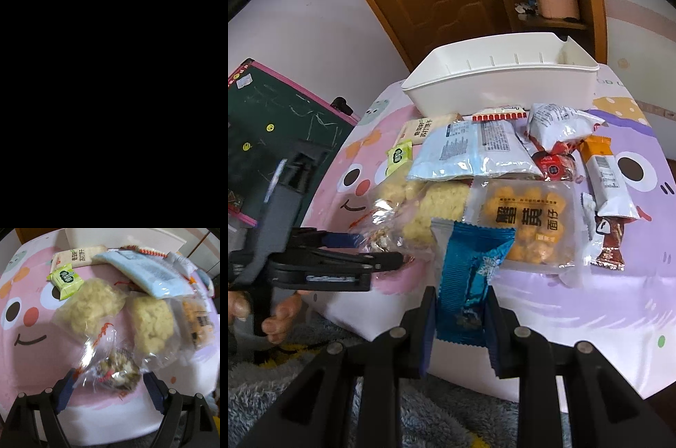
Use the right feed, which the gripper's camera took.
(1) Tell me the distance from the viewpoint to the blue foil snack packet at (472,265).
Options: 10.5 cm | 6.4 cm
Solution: 10.5 cm
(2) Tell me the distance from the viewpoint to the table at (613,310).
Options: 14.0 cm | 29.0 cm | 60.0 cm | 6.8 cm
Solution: 14.0 cm
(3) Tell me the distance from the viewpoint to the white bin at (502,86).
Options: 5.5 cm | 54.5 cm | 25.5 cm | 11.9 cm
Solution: 25.5 cm
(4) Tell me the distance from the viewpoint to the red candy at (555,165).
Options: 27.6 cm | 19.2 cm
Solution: 19.2 cm
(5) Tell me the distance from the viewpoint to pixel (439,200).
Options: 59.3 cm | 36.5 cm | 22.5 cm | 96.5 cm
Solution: 22.5 cm
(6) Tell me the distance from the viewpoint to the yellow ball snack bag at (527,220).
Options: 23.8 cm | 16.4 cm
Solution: 16.4 cm
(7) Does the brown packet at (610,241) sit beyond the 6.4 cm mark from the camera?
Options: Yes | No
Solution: Yes
